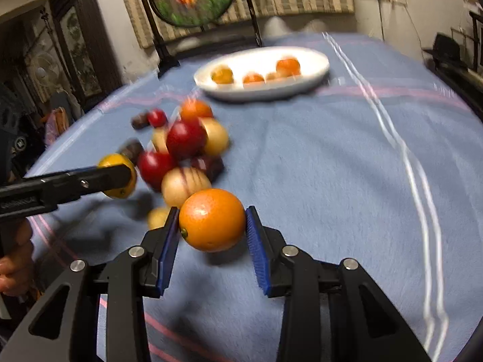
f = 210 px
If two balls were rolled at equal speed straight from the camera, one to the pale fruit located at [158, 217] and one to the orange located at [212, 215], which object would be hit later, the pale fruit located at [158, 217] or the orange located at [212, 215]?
the pale fruit

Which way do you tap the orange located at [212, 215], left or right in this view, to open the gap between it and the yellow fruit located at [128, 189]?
right

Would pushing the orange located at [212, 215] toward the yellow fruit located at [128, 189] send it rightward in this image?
no

